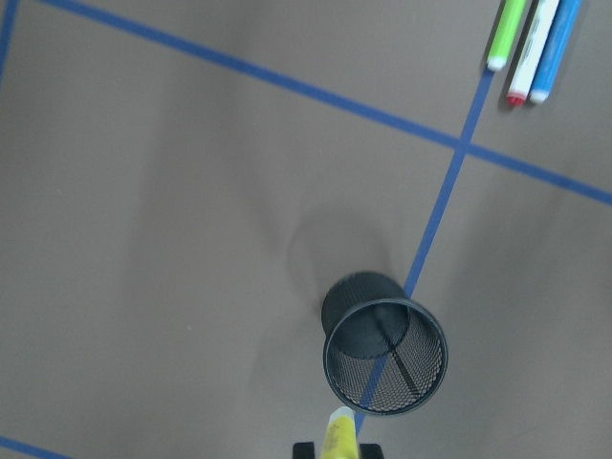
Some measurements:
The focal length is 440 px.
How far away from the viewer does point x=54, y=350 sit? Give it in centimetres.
41.5

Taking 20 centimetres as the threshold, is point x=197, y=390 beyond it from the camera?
Yes

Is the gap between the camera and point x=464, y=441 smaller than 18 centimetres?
No

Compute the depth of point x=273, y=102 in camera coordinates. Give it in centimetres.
38.8

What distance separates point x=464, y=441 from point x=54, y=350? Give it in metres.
0.403

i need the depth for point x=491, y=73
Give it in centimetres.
38.8

